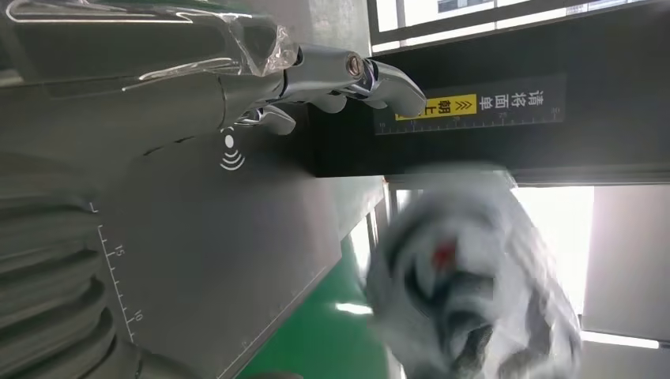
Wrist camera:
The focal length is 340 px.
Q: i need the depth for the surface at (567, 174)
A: 16 inches.
